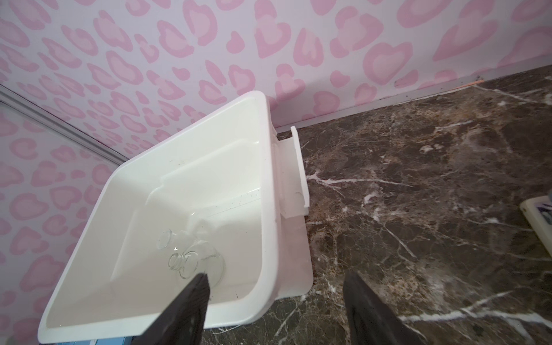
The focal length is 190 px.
### How far is the spot at column 58, row 279 from me, looking through this camera? A rough figure will do. Tell me briefly.
Close to 59 cm.

### Checking: how far is the spot at column 339, row 157 from my camera right now? A rough figure will do. Tell me briefly.
Depth: 35 cm.

### From the camera's viewpoint, is the spot at column 392, row 298 closer in than the spot at column 375, row 97?
Yes.

